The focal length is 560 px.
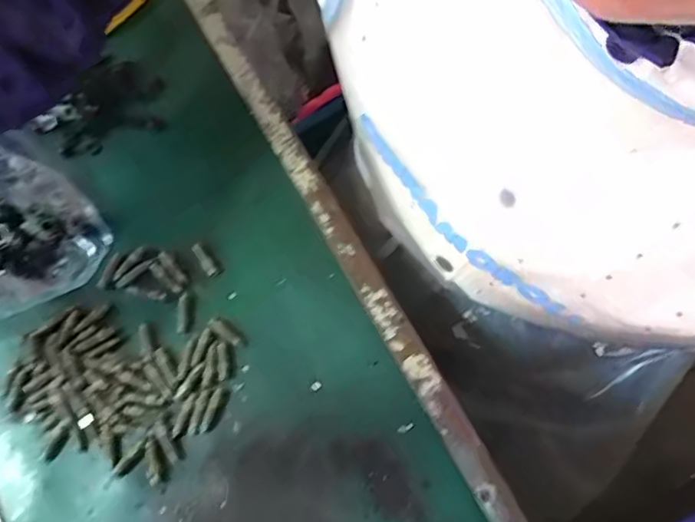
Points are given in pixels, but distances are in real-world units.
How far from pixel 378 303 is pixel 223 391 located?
120 millimetres

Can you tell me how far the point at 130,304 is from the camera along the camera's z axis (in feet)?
1.30

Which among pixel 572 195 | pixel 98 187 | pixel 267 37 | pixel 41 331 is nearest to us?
pixel 572 195

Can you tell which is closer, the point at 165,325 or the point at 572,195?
the point at 572,195

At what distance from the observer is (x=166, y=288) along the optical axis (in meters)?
0.39

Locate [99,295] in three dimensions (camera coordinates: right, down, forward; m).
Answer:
(-0.177, 0.024, 0.397)

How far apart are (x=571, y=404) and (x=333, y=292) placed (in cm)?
26.1

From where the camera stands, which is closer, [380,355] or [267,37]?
[380,355]

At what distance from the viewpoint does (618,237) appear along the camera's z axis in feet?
0.80

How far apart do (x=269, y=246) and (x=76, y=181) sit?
15.5 centimetres

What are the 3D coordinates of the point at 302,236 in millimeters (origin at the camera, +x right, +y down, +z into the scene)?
(-33, -18, 410)

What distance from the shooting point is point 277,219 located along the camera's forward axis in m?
0.42

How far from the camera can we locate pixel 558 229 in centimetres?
26.2

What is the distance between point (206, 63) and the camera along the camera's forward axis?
18.31 inches

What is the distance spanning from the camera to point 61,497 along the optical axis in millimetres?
356

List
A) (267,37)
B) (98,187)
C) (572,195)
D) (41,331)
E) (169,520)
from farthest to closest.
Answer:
1. (267,37)
2. (98,187)
3. (41,331)
4. (169,520)
5. (572,195)

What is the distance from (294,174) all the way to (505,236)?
18.9cm

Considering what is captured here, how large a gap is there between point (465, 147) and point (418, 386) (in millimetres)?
168

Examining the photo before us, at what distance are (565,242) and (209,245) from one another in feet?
0.82

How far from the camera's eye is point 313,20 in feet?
2.42

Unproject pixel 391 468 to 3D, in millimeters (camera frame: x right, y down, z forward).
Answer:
(28, 133, 356)

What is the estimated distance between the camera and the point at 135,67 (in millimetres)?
455

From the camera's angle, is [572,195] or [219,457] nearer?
[572,195]
